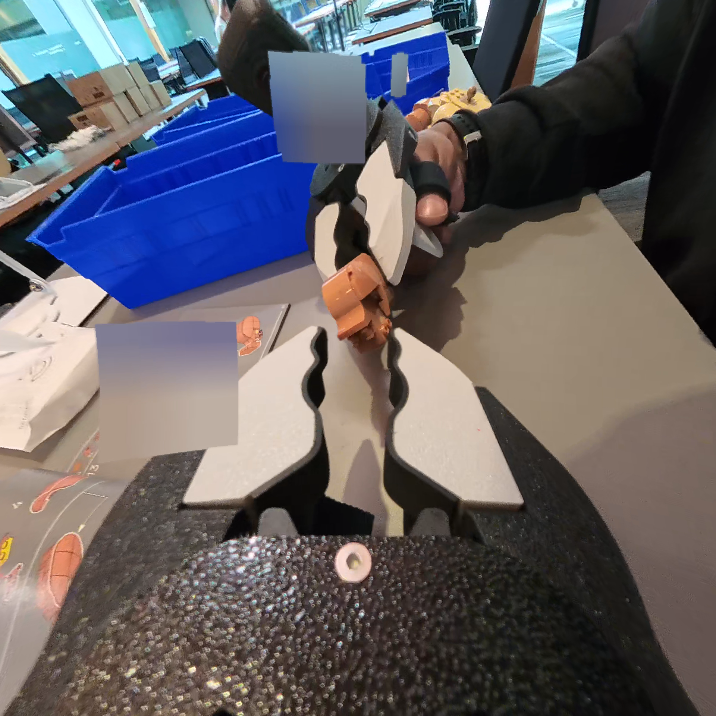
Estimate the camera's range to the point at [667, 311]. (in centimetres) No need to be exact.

Depth: 20 cm.

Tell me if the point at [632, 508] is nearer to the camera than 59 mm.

No.

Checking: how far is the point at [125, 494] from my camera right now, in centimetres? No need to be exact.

That's 6 cm.

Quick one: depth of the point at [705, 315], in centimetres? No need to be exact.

19 cm, roughly.

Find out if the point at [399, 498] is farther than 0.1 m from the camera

No.

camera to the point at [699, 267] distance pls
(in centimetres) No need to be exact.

It's about 19 cm away.

